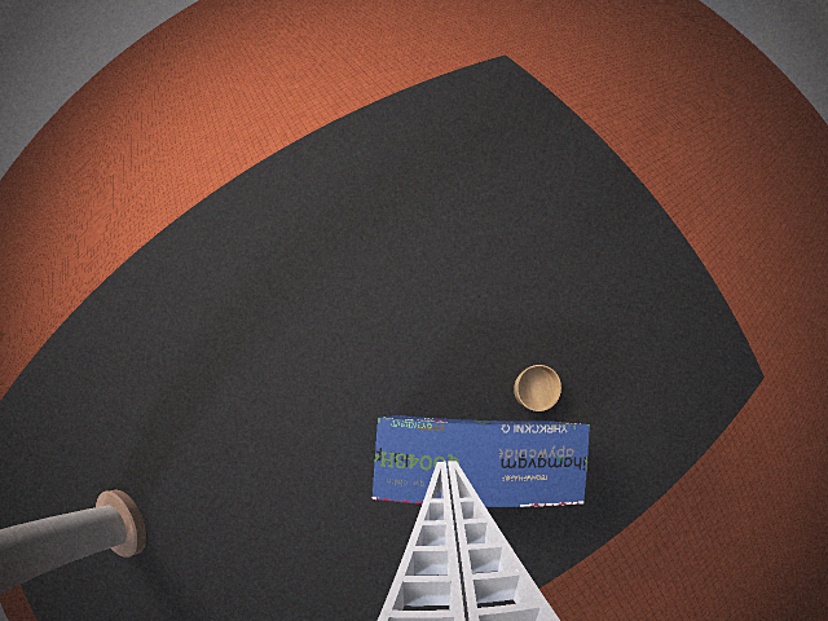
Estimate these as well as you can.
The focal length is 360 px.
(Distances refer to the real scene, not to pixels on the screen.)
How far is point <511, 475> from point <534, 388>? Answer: 0.113 m
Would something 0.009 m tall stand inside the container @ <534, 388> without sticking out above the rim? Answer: yes
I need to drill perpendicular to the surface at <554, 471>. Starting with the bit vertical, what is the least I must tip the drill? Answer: 0 degrees
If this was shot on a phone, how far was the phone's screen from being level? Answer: 16 degrees
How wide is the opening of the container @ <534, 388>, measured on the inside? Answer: 0.040 m
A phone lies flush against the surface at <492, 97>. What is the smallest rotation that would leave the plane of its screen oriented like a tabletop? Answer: 0 degrees
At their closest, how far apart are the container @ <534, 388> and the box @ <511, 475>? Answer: 0.009 m
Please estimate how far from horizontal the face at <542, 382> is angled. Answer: 0 degrees
